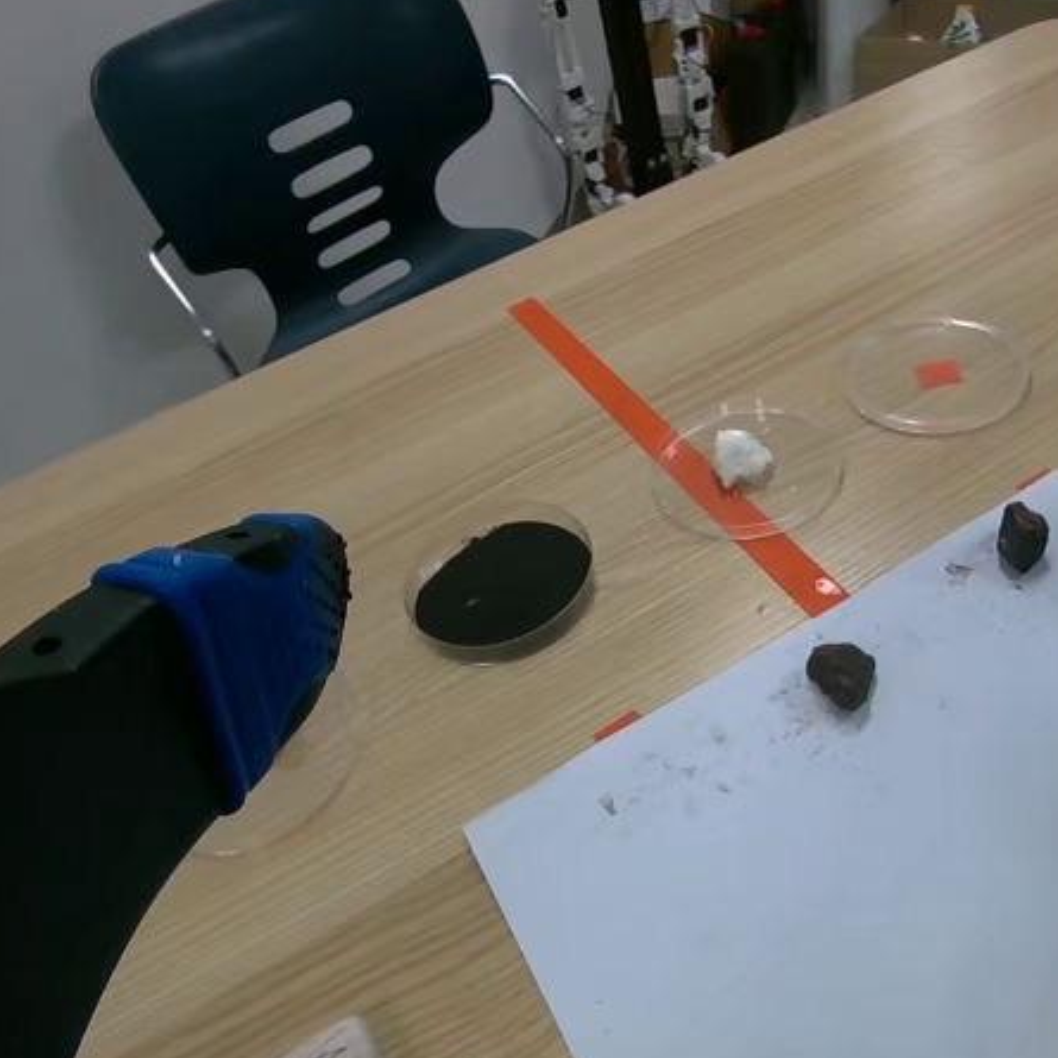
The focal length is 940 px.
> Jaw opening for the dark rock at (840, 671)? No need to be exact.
Approximately 1 inch
